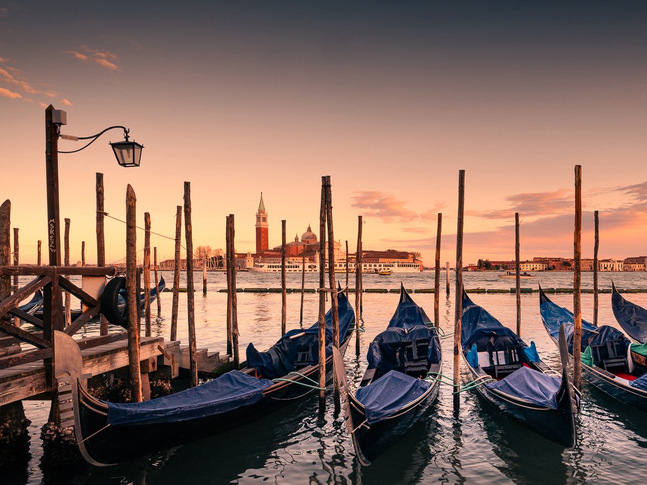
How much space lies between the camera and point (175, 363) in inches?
424

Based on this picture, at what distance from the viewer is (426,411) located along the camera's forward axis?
8871 mm

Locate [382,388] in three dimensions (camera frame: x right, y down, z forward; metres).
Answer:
(1.02, 2.45, 8.41)

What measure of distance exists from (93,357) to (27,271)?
1999 mm

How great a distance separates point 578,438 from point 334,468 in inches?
165

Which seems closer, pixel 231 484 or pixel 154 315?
pixel 231 484

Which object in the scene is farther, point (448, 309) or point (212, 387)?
point (448, 309)

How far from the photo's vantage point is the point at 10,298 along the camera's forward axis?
20.7 ft

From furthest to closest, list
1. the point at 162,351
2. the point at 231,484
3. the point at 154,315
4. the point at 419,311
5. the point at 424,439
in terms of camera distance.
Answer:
the point at 154,315 → the point at 419,311 → the point at 162,351 → the point at 424,439 → the point at 231,484

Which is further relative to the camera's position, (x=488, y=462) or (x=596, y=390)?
(x=596, y=390)

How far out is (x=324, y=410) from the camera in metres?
10.2

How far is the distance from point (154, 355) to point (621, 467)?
8083 mm

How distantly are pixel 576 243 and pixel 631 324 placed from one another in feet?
21.2

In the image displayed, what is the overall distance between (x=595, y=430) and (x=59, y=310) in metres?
8.81

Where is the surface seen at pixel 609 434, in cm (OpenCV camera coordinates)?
(510, 344, 832)

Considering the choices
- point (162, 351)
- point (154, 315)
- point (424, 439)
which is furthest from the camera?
point (154, 315)

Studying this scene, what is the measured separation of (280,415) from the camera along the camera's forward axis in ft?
34.1

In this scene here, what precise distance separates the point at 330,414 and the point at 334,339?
1.52 m

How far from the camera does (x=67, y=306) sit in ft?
34.5

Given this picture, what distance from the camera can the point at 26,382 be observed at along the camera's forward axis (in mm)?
6898

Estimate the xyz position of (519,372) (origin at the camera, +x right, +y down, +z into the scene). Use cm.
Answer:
(367, 243, 895)

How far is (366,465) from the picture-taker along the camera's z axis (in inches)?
293

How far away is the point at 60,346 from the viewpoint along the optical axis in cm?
599
